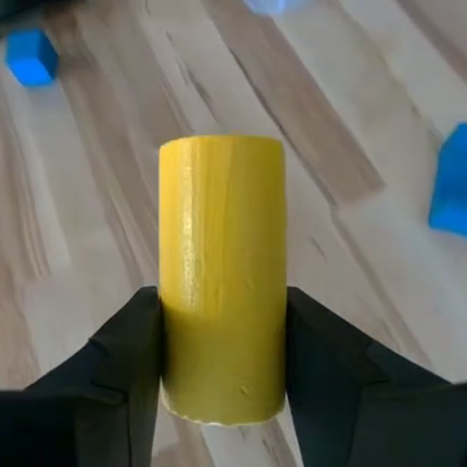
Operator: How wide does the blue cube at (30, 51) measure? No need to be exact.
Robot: ~4 centimeters
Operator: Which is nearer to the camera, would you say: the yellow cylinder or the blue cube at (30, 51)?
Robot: the yellow cylinder
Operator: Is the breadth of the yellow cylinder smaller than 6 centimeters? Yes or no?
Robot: yes
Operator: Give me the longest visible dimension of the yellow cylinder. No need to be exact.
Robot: ~6 centimeters
